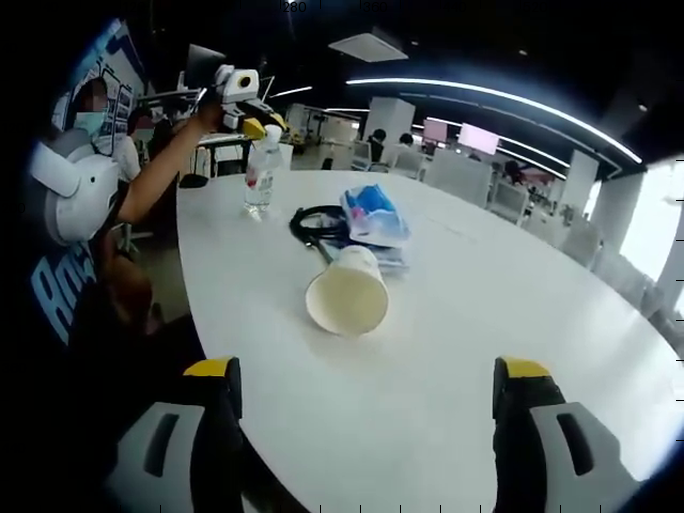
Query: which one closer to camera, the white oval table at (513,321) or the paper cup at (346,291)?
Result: The paper cup.
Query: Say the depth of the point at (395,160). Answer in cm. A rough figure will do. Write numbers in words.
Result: Two hundred ninety-one centimetres.
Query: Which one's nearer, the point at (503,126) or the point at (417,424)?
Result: The point at (417,424).
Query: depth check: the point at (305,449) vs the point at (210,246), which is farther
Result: The point at (210,246).
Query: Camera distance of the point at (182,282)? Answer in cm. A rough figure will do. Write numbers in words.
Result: Twenty-two centimetres.
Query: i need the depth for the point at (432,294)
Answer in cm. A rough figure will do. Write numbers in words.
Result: Thirty-one centimetres.
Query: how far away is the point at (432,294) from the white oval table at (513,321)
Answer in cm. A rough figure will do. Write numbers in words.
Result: Fourteen centimetres.
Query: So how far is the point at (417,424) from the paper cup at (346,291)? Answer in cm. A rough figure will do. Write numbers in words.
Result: Thirteen centimetres.
